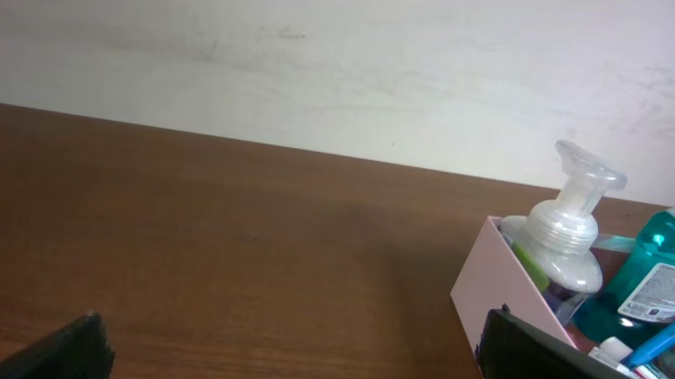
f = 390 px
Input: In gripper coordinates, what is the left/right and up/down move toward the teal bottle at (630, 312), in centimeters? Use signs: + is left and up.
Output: [-28, -16]
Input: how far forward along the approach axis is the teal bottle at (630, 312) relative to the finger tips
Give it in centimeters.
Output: 17
